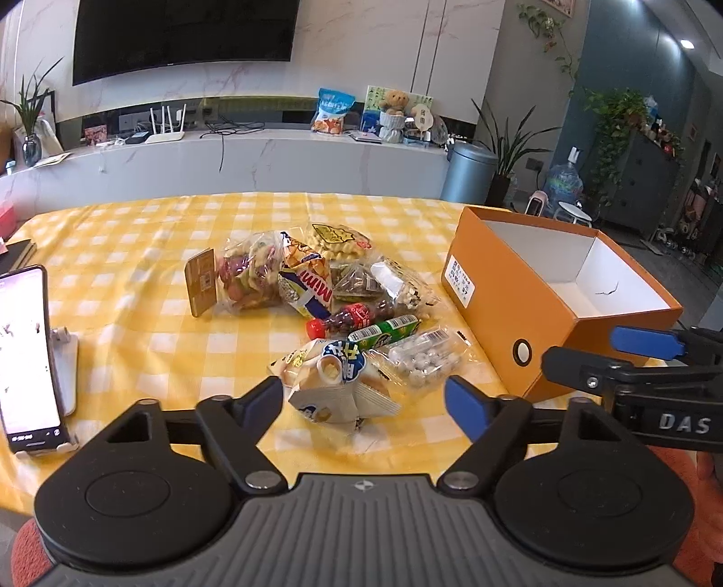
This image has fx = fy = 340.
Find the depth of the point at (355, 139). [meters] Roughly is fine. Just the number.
1.5
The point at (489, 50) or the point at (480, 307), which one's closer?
point at (480, 307)
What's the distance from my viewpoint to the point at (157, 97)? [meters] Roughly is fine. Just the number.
1.2
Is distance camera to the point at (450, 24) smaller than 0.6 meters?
No.
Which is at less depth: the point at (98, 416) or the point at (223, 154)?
point at (98, 416)
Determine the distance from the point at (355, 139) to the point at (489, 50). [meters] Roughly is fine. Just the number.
1.0
